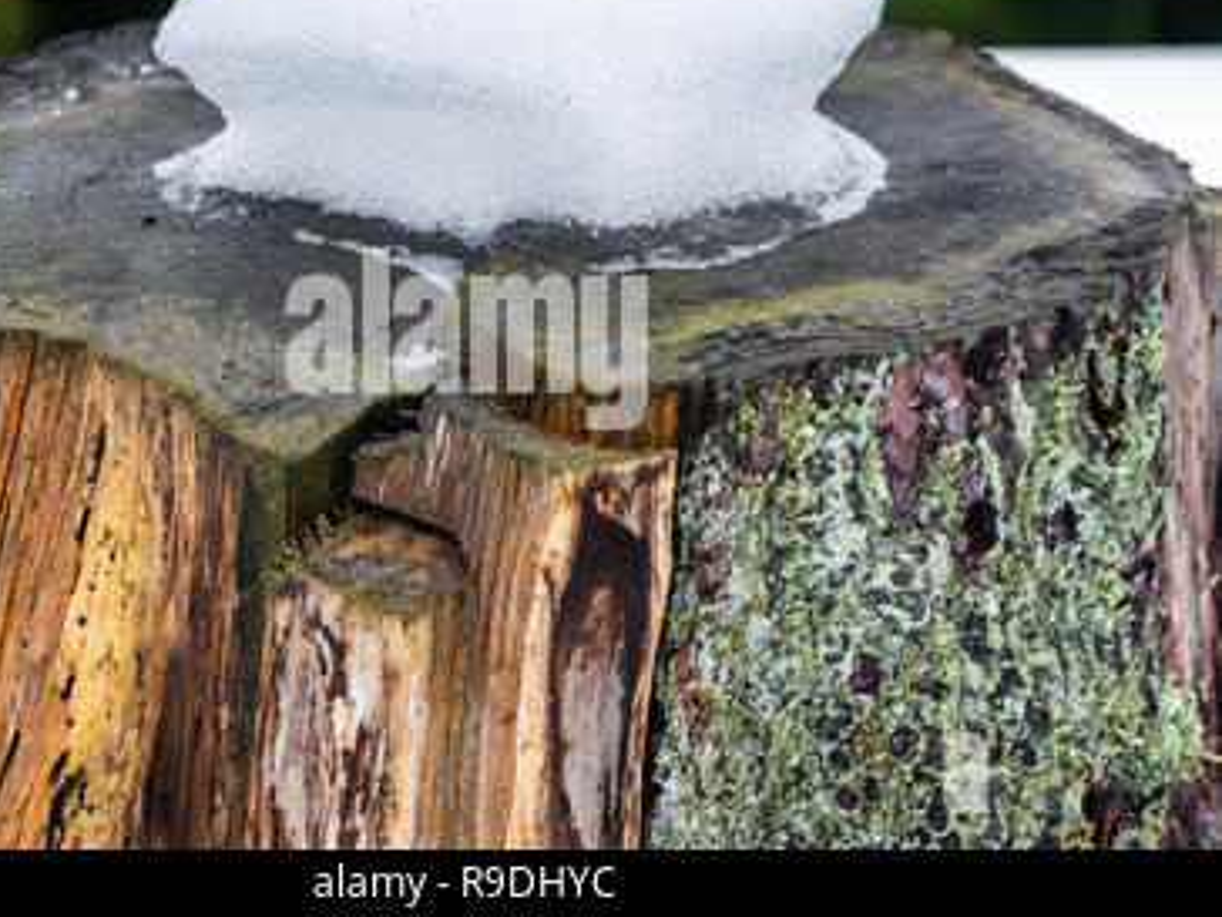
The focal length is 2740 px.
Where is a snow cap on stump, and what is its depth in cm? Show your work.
Pixel: (528, 65)
Endpoints: (166, 58), (844, 58)
Size in pixels = 844 - 166 = 678 px
Real size ≈ 22.0 cm
Distance from the camera = focal length · real size / size in pixels = 2740 · 22.0 / 678 = 88.9 cm
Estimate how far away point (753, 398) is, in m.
0.803
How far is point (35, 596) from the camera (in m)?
0.836
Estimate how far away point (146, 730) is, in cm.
82.7
